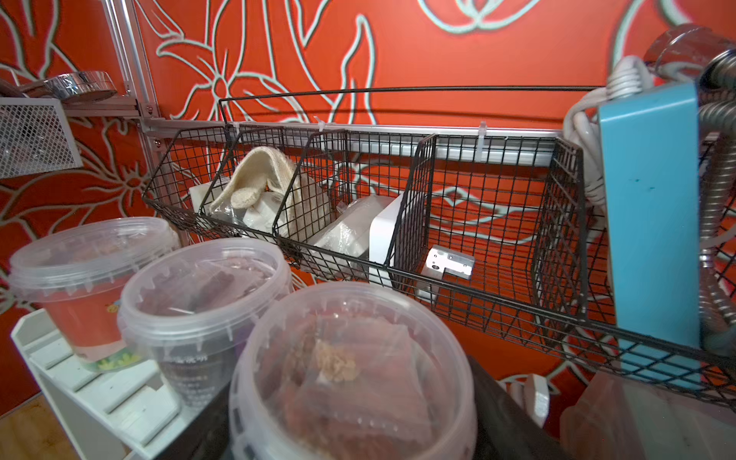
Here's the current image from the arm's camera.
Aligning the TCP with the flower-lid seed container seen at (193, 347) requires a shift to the left.
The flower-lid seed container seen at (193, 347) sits 4 inches from the camera.
